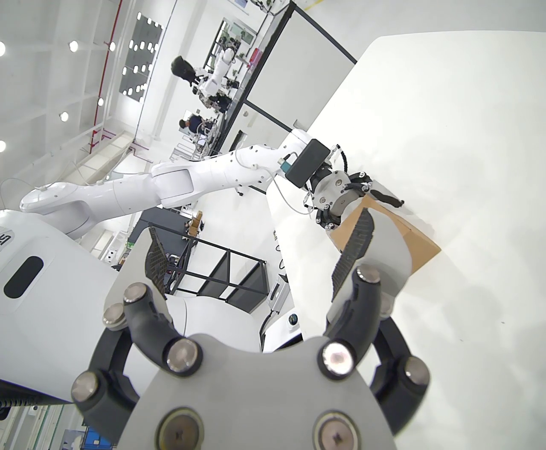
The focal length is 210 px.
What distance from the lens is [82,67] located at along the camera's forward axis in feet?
14.427

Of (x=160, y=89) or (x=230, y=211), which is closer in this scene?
(x=230, y=211)

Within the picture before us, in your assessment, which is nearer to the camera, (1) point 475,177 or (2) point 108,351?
(2) point 108,351

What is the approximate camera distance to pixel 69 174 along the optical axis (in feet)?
16.900

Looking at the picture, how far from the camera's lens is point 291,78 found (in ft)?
2.779

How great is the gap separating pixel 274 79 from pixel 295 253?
73.3cm

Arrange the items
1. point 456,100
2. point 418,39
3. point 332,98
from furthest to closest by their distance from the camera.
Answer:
1. point 332,98
2. point 418,39
3. point 456,100

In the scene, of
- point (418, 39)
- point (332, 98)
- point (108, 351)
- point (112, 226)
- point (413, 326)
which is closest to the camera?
point (108, 351)

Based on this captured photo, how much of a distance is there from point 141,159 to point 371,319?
752.7 centimetres

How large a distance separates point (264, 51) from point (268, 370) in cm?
98.4

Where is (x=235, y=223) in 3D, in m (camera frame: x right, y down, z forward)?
(-0.547, 0.160, 3.191)

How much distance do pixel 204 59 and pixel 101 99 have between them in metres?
3.018

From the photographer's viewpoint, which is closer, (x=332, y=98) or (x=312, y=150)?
(x=312, y=150)

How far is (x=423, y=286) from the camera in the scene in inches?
10.24

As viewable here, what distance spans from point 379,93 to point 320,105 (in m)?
0.503

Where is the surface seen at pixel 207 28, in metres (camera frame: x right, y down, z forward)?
(-1.628, -4.724, 5.007)

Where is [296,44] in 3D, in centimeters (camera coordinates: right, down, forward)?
(10.2, -66.0, 77.7)

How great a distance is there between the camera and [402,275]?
0.073 meters

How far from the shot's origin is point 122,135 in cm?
588.6

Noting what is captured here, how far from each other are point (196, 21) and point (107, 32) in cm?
221.3

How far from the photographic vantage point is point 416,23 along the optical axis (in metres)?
1.434

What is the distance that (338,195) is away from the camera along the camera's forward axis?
0.337 meters

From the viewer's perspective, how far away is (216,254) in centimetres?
341.8
